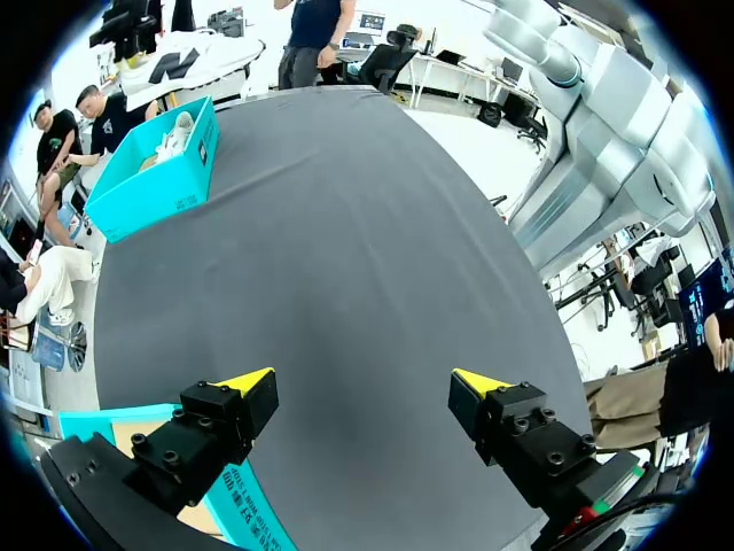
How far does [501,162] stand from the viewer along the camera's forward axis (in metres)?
2.185

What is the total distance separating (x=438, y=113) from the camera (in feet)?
8.346

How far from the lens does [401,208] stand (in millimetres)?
477

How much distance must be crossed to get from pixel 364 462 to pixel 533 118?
4783 millimetres

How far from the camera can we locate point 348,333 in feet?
1.139

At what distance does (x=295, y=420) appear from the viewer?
0.279 metres

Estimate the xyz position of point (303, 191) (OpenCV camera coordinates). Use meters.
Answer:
(-0.127, -0.185, 0.463)

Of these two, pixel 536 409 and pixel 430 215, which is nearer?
pixel 536 409

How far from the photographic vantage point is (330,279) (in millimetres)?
382

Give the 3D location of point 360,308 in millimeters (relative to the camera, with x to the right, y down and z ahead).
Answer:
(-7, 41, 367)

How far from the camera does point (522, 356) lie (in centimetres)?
36.6

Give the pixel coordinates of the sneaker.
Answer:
(189, 63)

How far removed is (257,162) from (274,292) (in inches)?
13.84

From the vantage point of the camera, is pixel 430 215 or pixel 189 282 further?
pixel 430 215

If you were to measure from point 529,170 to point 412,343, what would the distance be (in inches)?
124.62

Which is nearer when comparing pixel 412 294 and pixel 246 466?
pixel 246 466

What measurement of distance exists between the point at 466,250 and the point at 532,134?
432.8 cm

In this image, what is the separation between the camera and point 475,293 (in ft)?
1.347
